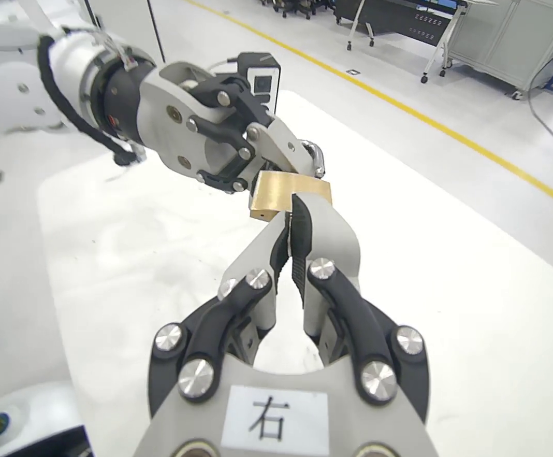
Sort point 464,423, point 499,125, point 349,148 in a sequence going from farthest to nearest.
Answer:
point 499,125, point 349,148, point 464,423

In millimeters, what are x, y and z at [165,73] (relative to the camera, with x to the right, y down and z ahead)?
(-67, -94, 141)

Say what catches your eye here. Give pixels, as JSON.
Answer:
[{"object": "brass padlock", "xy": [289, 193]}]

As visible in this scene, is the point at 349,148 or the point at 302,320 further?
the point at 349,148

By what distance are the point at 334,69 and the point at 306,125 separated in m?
2.408

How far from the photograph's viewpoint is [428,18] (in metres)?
2.066

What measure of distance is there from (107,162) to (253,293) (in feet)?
1.766

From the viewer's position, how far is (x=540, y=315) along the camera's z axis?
0.984 ft

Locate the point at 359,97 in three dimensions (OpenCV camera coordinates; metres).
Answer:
(0.745, -1.152, 2.059)

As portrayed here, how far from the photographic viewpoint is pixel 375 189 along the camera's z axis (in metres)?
0.428

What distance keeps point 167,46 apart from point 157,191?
3.366 meters

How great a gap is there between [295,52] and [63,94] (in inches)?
126.47

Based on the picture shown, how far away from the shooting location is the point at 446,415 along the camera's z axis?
0.249m

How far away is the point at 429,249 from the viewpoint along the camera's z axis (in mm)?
360

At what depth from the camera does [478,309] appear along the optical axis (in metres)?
0.309

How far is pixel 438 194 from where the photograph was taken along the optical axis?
423 mm

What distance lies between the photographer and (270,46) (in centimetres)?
275.2

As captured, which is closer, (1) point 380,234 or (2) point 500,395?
(2) point 500,395
